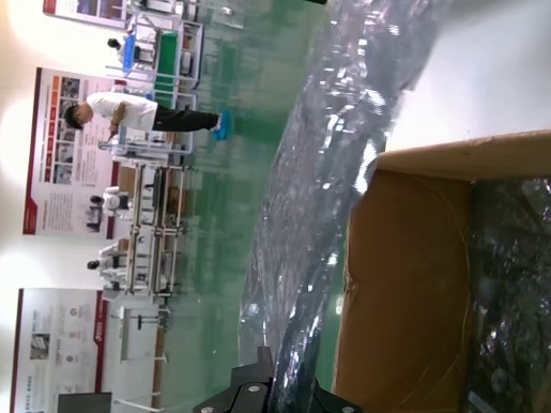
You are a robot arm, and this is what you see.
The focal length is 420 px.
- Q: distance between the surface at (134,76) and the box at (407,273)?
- about 5.93 m
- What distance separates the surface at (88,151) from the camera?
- about 5.91 m
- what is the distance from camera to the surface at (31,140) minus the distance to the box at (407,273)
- about 5.35 m
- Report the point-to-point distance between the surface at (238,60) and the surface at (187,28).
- about 2.01 m
